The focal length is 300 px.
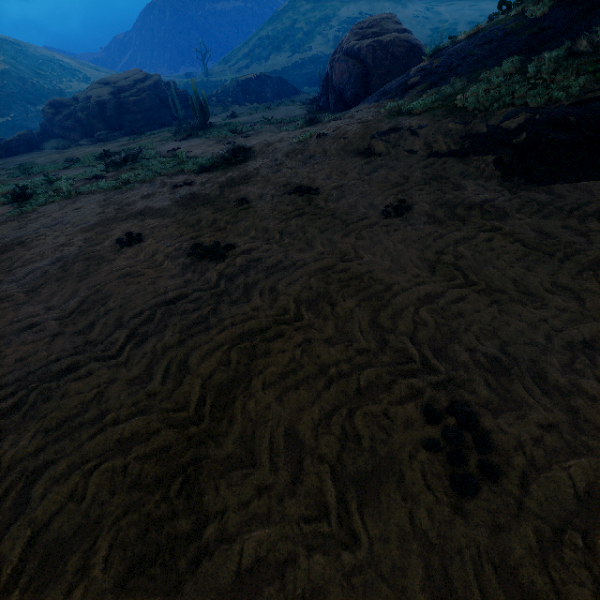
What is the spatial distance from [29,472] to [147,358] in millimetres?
1200

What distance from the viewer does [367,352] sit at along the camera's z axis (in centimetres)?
279

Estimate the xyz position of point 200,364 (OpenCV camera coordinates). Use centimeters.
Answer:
(-99, 64, 297)

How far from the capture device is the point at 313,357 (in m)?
2.83

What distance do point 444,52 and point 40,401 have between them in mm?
15037

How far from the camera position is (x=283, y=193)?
22.1 feet

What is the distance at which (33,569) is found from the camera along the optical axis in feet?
5.90

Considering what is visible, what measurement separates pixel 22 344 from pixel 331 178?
617 cm

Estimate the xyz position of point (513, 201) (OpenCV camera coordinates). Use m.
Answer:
(3.37, -1.56, 4.75)

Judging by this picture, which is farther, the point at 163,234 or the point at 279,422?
the point at 163,234

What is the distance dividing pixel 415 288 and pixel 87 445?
11.3ft

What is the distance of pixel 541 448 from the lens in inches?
76.8

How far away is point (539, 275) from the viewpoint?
3295mm

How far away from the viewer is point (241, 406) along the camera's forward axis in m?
2.50

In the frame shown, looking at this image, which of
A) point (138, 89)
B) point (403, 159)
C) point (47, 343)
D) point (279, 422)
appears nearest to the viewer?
point (279, 422)

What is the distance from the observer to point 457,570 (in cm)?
155

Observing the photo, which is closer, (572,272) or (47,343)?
(572,272)

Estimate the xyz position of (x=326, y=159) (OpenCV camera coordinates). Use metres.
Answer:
(0.71, -3.73, 7.98)

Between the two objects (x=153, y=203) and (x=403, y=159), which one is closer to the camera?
(x=403, y=159)

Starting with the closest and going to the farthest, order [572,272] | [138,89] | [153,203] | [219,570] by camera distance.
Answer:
[219,570] → [572,272] → [153,203] → [138,89]

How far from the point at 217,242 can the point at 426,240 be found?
10.9 ft

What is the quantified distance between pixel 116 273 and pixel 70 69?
9313cm

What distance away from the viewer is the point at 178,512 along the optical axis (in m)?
1.93
